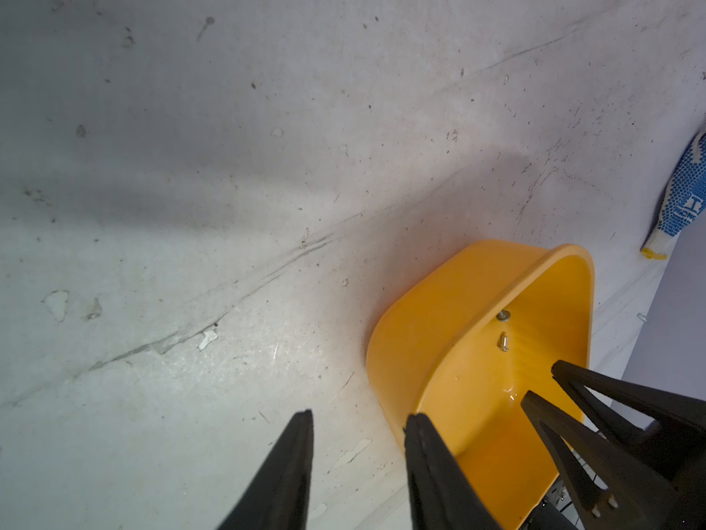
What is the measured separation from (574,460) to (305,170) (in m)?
0.238

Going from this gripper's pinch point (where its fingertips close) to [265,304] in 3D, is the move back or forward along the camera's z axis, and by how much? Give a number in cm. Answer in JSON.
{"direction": "forward", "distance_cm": 6.0}

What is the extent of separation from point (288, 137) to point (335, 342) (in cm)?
11.2

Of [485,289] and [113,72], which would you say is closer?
[113,72]

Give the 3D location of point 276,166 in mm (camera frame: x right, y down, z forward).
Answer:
(-35, -43, 139)

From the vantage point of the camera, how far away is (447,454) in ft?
0.247

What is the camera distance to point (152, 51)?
0.108 m

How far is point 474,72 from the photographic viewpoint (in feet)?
0.582

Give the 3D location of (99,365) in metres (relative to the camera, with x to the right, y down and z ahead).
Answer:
(-0.106, 0.039, 0.128)

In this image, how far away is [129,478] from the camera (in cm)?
14.8

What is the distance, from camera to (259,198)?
13.9 cm

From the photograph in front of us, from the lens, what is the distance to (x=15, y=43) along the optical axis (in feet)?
0.305

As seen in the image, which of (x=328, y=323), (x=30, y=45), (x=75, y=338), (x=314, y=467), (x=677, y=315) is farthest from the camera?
(x=677, y=315)

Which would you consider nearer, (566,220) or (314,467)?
(314,467)

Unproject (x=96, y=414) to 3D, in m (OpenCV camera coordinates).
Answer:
(-0.111, 0.060, 0.133)

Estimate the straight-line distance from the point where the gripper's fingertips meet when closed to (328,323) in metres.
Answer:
0.086

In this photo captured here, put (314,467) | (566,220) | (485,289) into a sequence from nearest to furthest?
(485,289) → (314,467) → (566,220)

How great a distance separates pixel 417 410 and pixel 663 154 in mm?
455

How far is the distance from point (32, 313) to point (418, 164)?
18.4cm

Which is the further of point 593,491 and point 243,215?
point 593,491

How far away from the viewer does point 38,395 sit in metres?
0.121

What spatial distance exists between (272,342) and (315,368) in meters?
0.034

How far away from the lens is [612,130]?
0.277m

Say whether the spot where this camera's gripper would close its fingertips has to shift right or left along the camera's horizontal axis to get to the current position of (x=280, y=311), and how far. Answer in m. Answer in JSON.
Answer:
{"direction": "left", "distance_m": 0.042}

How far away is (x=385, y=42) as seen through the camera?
14.6cm

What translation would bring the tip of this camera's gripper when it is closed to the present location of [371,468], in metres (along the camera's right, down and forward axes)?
(0.011, 0.103, 0.143)

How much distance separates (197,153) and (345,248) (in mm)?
82
